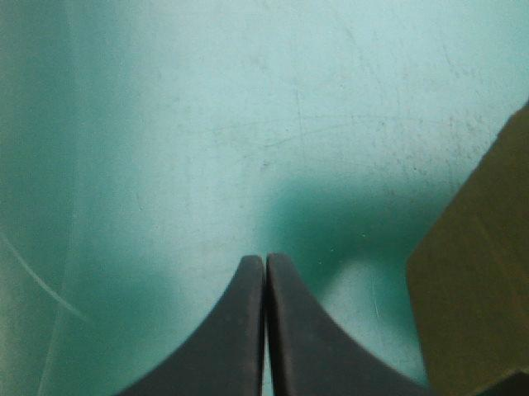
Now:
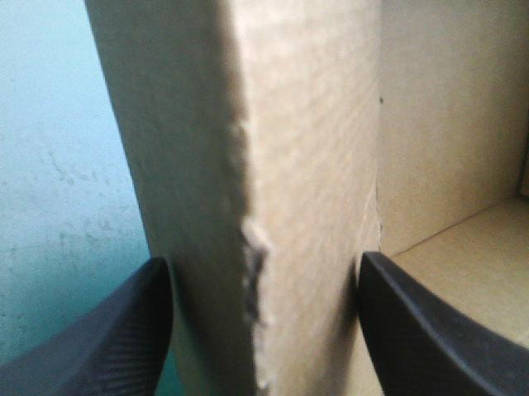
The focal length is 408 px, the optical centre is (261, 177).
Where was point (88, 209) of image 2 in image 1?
[470, 104]
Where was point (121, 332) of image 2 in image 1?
on the gripper
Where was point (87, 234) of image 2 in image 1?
[469, 125]
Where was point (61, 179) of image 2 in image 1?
[452, 73]
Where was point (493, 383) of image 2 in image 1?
on the gripper
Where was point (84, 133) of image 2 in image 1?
[468, 36]
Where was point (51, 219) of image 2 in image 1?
[446, 106]
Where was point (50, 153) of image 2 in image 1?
[445, 49]
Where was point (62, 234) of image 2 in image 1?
[453, 120]
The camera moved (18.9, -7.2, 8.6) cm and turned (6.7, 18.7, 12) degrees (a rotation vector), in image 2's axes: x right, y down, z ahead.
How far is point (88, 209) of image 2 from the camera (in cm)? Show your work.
In image 1: (470, 104)
Lens distortion: small
Without the rotation = (470, 104) rotated by (-6.7, -18.7, -12) degrees = (308, 133)
Parallax in x = 308 - 88 = 220 px
Pixels from centre = 308 - 261 = 47 px
Depth = (focal length * move right - pixels from centre * move ahead) / parallax = (408 * 18.9 - 47 * 8.6) / 220 = (7711.2 - 404.2) / 220 = 7307 / 220 = 33.2 cm
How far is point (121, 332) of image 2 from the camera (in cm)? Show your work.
In image 1: it moves with the camera, so can't triangulate
Estimated depth ≈ 8.2 cm
